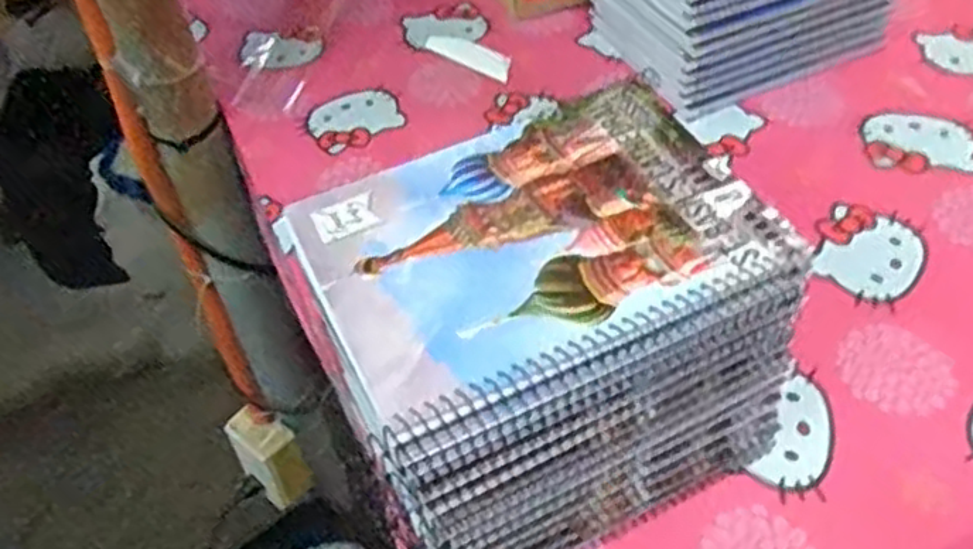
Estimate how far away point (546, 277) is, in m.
0.404
